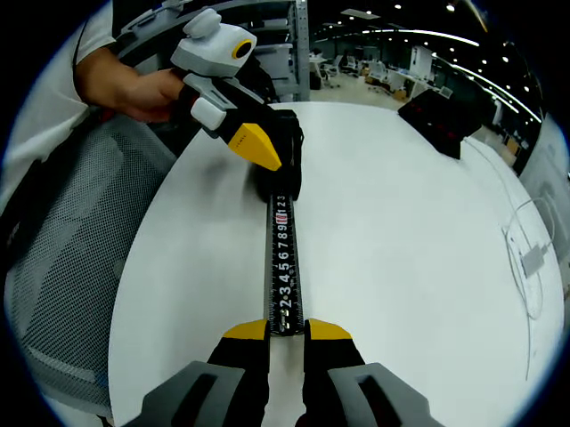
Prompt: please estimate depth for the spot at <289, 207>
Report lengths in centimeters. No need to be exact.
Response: Looks like 18cm.

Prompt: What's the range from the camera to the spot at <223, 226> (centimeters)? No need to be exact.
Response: Estimated at 19cm.

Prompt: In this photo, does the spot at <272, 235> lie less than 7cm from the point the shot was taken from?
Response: no

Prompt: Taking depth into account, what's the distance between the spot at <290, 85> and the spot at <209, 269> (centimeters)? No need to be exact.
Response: Around 98cm.

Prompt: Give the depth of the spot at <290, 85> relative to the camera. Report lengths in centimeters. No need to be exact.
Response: I'd estimate 77cm.

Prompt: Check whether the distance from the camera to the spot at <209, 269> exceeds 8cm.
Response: yes

